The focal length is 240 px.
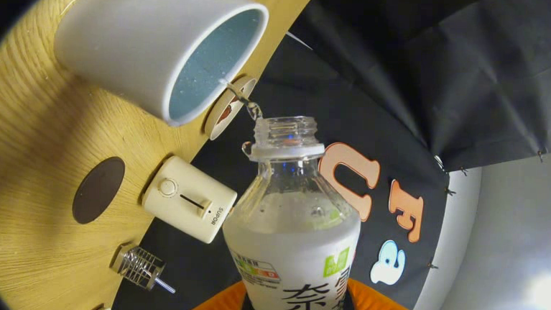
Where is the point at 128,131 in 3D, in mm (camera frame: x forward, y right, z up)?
(186, -136, 29)

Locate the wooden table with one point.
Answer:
(29, 127)

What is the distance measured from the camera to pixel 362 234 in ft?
2.63

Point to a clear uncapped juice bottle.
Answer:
(294, 249)

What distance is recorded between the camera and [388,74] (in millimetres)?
932

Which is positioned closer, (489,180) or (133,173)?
(133,173)

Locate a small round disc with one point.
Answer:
[228,107]

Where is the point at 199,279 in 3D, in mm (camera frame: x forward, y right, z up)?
(540, -222, -381)

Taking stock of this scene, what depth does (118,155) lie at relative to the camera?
0.19 metres

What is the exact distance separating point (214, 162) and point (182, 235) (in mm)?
256

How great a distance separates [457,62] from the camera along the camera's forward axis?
69.9 cm

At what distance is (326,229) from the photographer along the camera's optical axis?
0.250ft

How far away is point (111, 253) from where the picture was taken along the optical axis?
28.4 centimetres

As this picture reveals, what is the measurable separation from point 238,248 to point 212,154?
634mm

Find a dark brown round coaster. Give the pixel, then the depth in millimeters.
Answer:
(98, 190), 178 millimeters

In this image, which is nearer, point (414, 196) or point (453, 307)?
point (414, 196)

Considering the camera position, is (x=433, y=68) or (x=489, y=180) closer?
(x=433, y=68)

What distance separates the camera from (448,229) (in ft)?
4.67

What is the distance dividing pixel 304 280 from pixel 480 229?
282.7 cm

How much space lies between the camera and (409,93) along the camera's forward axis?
3.183 feet

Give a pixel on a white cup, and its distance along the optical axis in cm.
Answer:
[161,41], 5.2 cm

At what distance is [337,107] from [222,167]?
0.57 m
